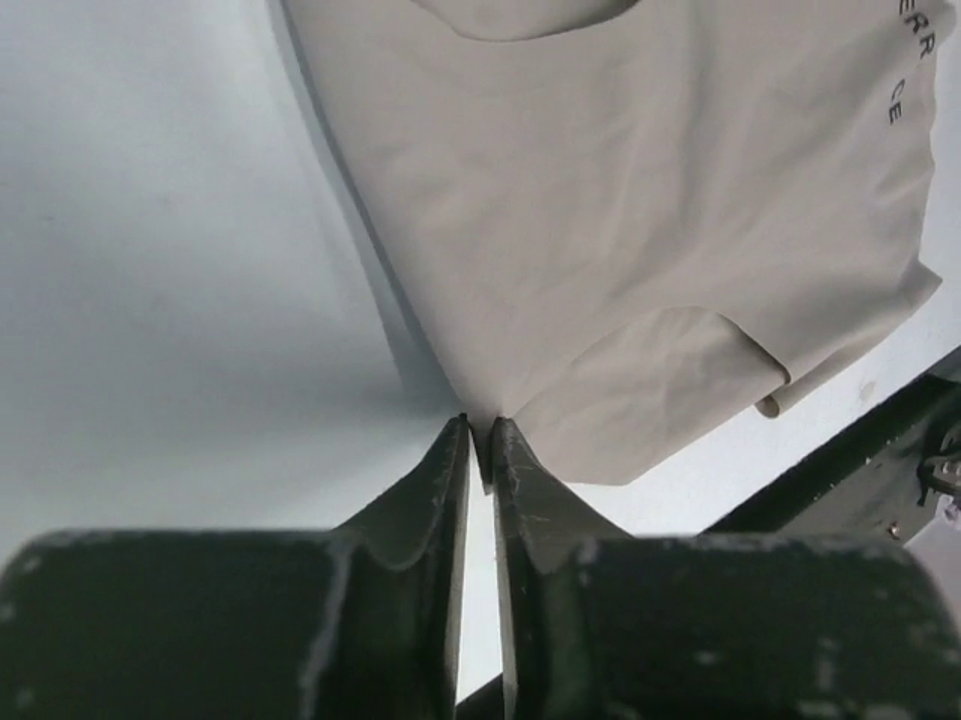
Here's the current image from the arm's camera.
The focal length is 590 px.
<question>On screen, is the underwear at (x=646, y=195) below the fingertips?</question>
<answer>no</answer>
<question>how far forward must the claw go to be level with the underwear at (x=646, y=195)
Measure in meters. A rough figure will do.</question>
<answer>0.06 m</answer>
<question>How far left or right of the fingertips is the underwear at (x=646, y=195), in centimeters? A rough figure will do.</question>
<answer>right 5 cm</answer>
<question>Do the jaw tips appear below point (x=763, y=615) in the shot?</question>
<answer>no</answer>
